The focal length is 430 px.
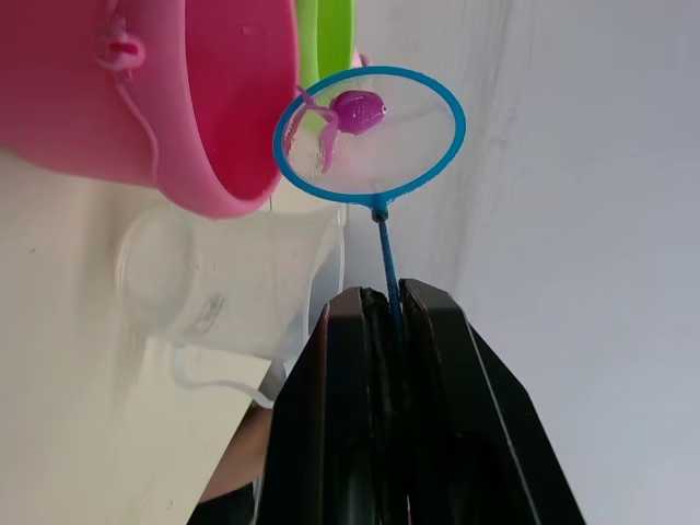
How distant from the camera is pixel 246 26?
18.3 centimetres

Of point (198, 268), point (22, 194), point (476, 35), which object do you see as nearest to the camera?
point (22, 194)

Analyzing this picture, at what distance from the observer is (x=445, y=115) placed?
0.180 meters

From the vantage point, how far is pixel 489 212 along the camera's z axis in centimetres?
73.6

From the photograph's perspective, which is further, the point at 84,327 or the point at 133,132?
the point at 84,327

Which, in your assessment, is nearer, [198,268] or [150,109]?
[150,109]

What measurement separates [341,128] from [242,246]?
0.105 meters

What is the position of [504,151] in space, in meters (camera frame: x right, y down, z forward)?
(0.253, -0.177, 0.691)

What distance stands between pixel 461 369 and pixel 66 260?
0.212m

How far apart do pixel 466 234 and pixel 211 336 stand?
58.0 centimetres

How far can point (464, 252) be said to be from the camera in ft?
2.524

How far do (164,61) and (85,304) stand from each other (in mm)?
165

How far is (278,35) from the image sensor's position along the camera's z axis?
185mm

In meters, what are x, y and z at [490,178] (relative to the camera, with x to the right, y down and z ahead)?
(0.237, -0.137, 0.715)

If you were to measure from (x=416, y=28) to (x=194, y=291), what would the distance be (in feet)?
1.896

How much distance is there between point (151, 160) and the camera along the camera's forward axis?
0.439ft

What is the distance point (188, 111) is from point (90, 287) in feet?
0.483

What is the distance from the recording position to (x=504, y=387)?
0.208 feet

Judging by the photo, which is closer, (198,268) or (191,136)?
(191,136)

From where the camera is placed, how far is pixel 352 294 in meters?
0.083

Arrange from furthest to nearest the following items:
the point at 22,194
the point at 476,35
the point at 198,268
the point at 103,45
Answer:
the point at 476,35 → the point at 198,268 → the point at 22,194 → the point at 103,45

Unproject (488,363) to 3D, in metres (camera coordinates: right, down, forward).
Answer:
(0.021, 0.016, 0.066)

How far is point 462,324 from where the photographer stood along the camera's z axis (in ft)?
0.233
